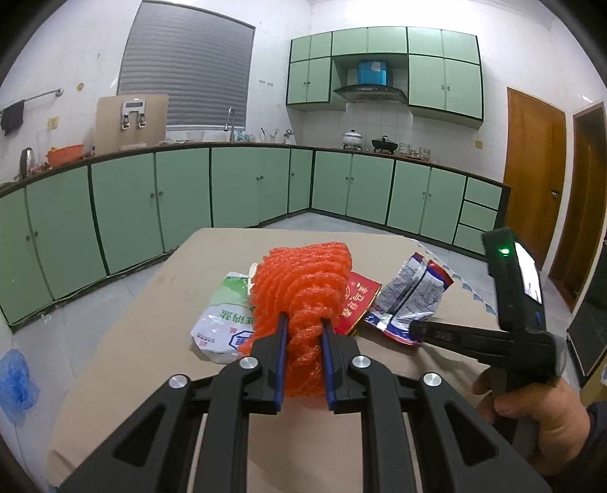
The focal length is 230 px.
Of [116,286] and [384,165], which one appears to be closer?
[116,286]

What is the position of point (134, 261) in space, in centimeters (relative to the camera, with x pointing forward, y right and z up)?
(123.1, -111.8, -2.1)

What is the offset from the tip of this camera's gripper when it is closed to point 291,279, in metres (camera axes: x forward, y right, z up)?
(0.003, -0.007, 0.022)

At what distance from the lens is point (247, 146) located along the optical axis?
1.71 m

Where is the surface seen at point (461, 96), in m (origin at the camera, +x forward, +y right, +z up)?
(1.434, 1.522, 1.568)

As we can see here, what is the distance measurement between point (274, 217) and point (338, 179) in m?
0.83

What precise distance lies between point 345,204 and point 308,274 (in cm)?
248.2

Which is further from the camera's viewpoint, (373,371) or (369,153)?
(369,153)

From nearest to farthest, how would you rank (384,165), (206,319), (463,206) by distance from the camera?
(206,319) → (463,206) → (384,165)

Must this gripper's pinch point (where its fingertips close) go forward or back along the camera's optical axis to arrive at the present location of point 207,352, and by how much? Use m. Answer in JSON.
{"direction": "forward", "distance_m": 0.077}

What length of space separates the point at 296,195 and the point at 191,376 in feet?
7.97

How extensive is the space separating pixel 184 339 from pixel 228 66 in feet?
8.56

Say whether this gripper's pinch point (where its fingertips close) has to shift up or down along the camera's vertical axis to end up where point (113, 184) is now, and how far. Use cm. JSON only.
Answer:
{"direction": "up", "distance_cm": 46.6}

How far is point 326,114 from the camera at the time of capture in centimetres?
272.1

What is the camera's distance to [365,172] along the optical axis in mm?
2237

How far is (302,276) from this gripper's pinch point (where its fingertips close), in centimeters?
2.4

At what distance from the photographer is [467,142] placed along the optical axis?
6.196 ft

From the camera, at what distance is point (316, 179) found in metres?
2.60

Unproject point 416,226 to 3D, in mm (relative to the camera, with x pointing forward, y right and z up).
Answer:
(2114, 1124, 320)

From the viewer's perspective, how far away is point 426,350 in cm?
23.3

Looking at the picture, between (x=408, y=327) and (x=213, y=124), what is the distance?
2376mm

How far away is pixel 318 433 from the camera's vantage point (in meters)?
0.15

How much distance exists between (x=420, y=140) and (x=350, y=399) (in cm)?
289.3

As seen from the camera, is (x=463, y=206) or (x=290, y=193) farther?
(x=290, y=193)

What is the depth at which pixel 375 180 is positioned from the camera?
2201 millimetres

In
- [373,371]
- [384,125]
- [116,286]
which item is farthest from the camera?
[384,125]

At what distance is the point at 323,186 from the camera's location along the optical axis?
2.57m
